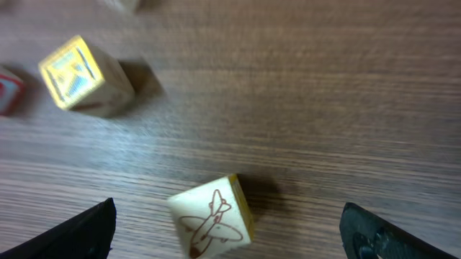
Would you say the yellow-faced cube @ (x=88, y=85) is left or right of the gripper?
I'd say left.
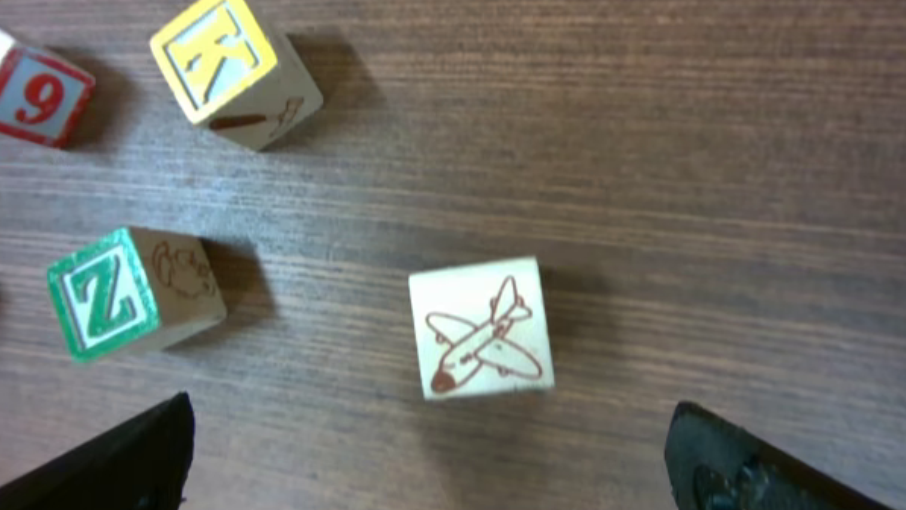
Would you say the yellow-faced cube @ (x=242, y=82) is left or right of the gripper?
I'd say left.
